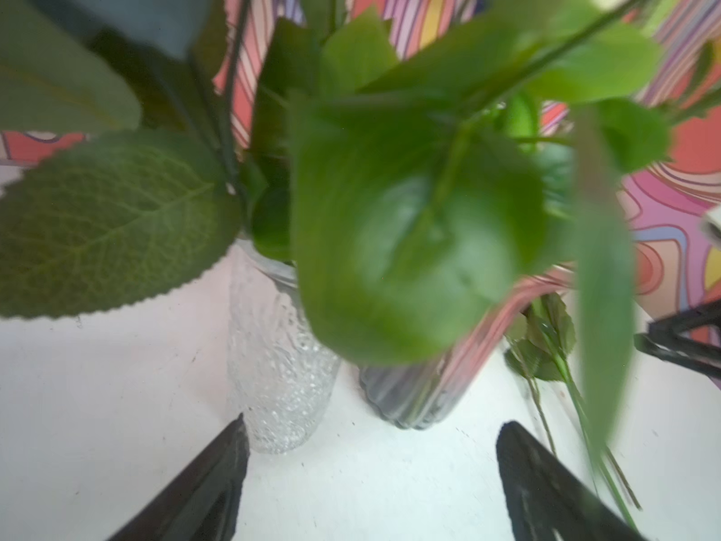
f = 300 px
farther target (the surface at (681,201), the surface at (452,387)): the surface at (681,201)
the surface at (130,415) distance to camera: 9.5 inches
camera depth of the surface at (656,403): 15.4 inches
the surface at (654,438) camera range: 14.0 inches
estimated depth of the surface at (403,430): 11.2 inches
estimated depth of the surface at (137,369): 10.3 inches
